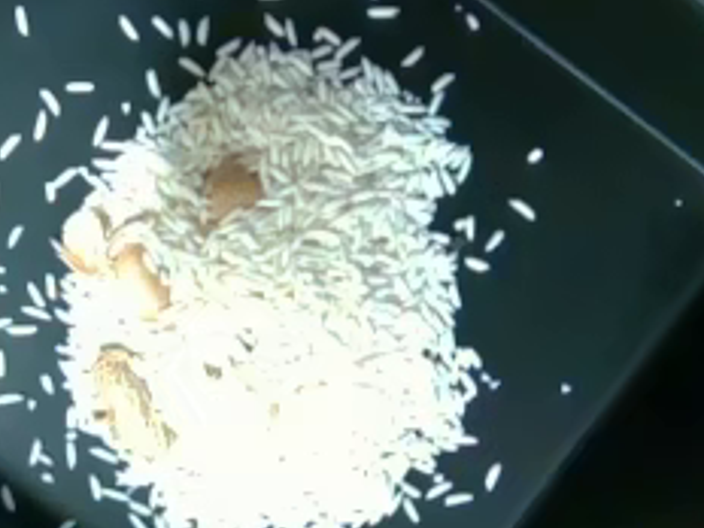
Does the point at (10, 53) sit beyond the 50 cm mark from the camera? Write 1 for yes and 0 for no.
0
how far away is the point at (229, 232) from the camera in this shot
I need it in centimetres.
22.1 cm
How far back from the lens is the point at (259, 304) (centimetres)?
22.4 cm
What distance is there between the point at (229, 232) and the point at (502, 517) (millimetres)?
96 mm
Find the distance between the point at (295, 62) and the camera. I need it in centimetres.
22.7 cm
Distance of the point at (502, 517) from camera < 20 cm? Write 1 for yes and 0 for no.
0
